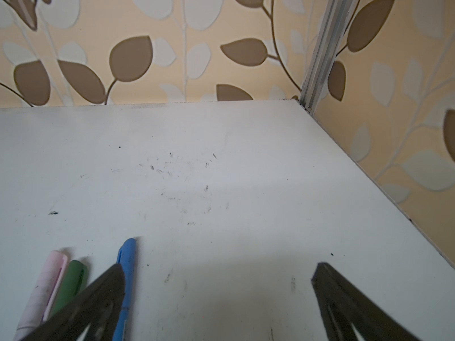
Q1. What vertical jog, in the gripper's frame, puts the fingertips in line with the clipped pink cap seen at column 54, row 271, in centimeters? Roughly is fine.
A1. down by 7

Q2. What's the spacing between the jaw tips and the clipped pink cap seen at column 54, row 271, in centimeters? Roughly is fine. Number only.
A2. 18

